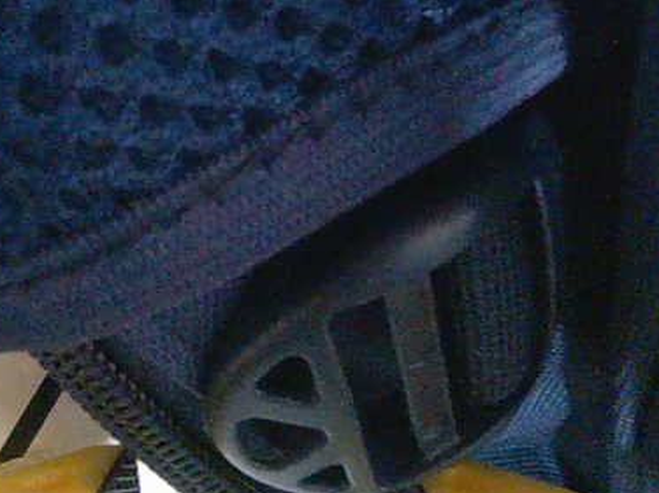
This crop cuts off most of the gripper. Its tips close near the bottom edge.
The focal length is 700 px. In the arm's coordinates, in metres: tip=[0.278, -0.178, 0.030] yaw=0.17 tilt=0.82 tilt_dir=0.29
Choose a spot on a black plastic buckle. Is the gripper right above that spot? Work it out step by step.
Black plastic buckle: pixel (352, 372)
Spot straight below the gripper: (261, 479)
Offset right in the image ~ -0.006 m (measured parallel to the ground, though from here the point appears right of the landing spot)
Offset up in the image ~ 0.027 m
Image right, in the arm's axes = (cos(yaw), sin(yaw)) = (cos(0.17), sin(0.17)) = (0.986, 0.169)
Image up, in the arm's axes = (-sin(yaw), cos(yaw)) = (-0.169, 0.986)
Move = offset right * image right + offset up * image up = -0.006 * (0.986, 0.169) + 0.027 * (-0.169, 0.986) = (-0.010, 0.026) m
New position = tip + move = (0.278, -0.178) + (-0.010, 0.026) = (0.268, -0.152) m
Length of the move = sqrt((-0.010)**2 + 0.026**2) = 0.028 m
Lined up (within 0.02 m)? 0.028 >= 0.02, so no
